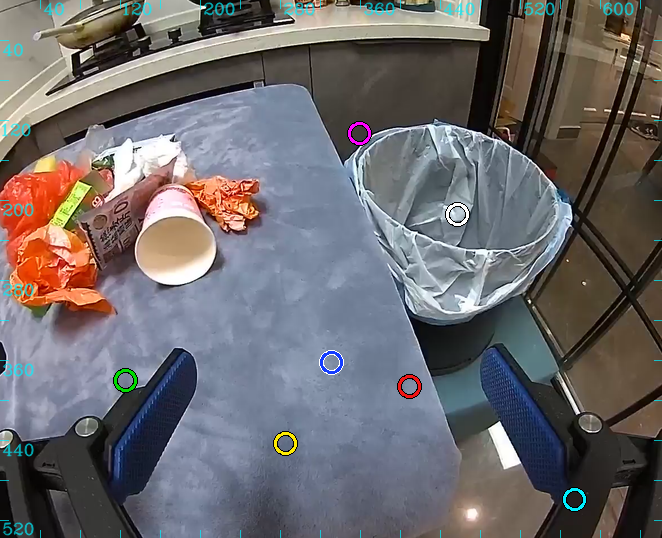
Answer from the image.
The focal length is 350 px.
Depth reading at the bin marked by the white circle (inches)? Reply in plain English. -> From the lens, the bin marked by the white circle is about 20.6 inches away.
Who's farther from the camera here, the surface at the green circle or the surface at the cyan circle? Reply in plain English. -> Depth comparison of the surface at the green circle and the surface at the cyan circle: the farther is the surface at the green circle.
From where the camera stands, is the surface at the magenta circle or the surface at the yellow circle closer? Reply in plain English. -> Checking the surface at the magenta circle against the surface at the yellow circle, the one with less depth is the surface at the yellow circle.
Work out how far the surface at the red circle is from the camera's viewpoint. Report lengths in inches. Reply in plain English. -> The surface at the red circle has a depth from the camera of 8.9 inches.
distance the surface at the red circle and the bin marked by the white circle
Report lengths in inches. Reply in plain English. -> The straight-line distance between the surface at the red circle and the bin marked by the white circle is 14.5 inches.
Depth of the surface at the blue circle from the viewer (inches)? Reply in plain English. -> Looking through the camera, the surface at the blue circle is about 9.5 inches away.
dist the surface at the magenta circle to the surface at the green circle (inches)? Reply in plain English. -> Taking depth into account, the surface at the magenta circle and the surface at the green circle are 35.9 inches apart.
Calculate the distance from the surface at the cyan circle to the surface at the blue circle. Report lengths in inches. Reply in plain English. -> The surface at the cyan circle and the surface at the blue circle are 8.1 inches apart.
